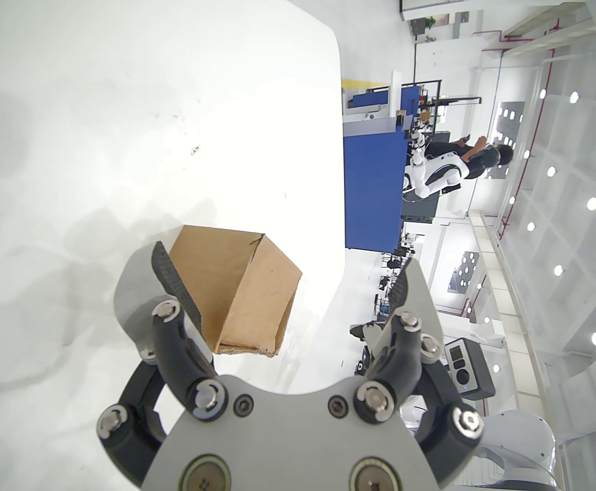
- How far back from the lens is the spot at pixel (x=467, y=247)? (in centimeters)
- 580.3 centimetres
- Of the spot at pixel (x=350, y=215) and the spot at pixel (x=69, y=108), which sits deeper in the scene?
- the spot at pixel (x=350, y=215)
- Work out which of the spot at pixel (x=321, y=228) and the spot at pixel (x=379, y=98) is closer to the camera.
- the spot at pixel (x=321, y=228)
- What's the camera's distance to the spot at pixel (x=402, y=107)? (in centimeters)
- 236.0 centimetres
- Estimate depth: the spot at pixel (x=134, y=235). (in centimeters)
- 15.1 centimetres
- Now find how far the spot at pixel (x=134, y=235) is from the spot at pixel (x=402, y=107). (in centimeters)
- 302.9 centimetres
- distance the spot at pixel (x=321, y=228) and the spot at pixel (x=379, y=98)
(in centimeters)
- 286.2 centimetres
